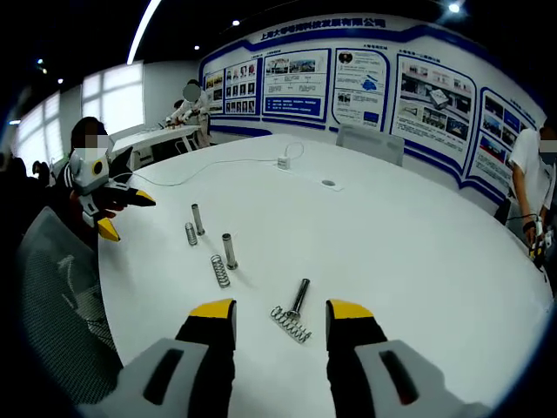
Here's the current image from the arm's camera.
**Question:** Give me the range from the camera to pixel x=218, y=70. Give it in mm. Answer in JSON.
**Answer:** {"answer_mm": 2900}

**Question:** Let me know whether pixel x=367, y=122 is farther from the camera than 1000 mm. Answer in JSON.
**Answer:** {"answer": true}

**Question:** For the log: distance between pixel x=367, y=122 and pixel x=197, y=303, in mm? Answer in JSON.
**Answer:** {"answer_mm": 2228}

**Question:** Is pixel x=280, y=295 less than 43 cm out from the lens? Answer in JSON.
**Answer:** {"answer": true}

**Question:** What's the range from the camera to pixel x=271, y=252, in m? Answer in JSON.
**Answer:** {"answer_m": 0.286}

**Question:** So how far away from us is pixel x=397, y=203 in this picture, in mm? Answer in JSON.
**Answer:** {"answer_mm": 454}

